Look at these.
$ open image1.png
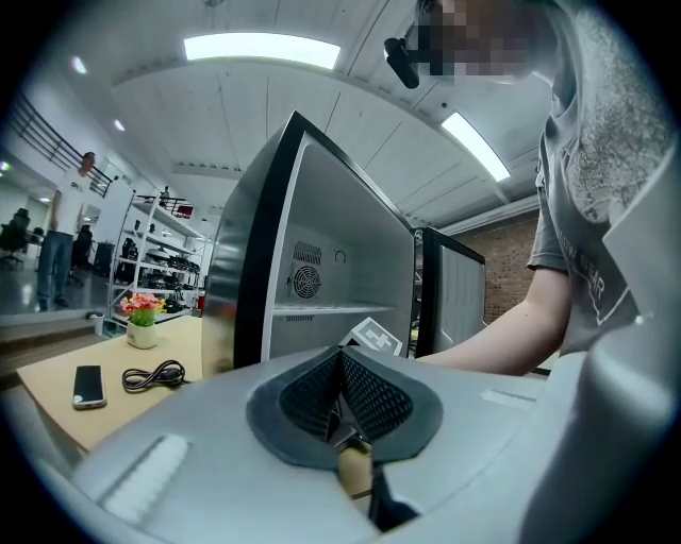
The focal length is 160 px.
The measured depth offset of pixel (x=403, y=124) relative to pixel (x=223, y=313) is 46.8 inches.
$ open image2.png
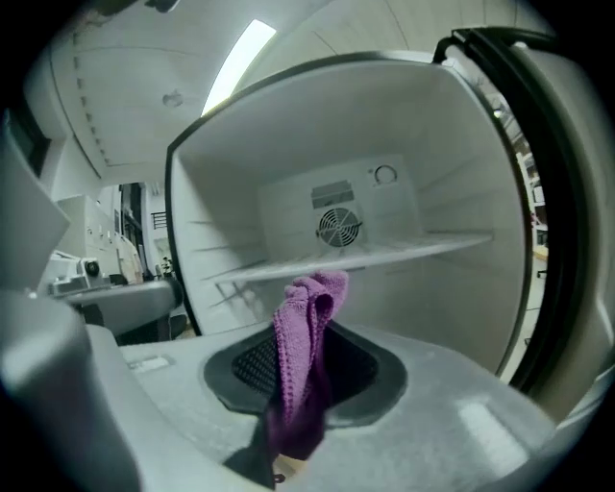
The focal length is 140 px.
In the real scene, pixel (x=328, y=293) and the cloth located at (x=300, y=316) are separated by 0.9 inches, point to point.
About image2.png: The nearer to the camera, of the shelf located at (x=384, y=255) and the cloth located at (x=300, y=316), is the cloth.
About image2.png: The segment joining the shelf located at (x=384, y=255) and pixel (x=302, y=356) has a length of 4.3 inches.
